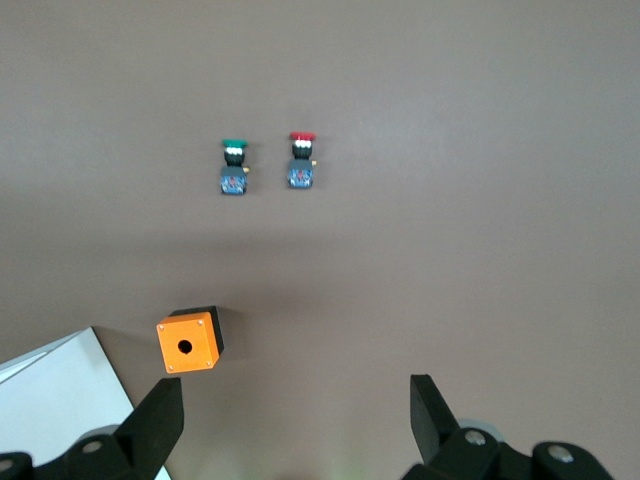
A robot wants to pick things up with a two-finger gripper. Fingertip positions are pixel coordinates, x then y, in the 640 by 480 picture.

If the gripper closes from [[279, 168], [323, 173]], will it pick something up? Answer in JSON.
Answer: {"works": true}

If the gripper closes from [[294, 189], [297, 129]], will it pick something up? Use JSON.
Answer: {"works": true}

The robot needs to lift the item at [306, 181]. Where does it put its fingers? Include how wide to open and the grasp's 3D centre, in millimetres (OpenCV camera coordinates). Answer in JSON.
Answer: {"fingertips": [[285, 159], [319, 161]], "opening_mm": 51, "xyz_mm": [-29, -120, 572]}

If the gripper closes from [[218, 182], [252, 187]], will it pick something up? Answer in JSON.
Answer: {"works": true}

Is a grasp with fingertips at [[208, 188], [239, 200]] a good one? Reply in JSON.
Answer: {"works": false, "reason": "slips"}

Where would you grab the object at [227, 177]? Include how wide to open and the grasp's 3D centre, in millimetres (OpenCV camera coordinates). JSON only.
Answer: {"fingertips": [[219, 165], [256, 169]], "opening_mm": 55, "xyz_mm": [-125, -110, 576]}

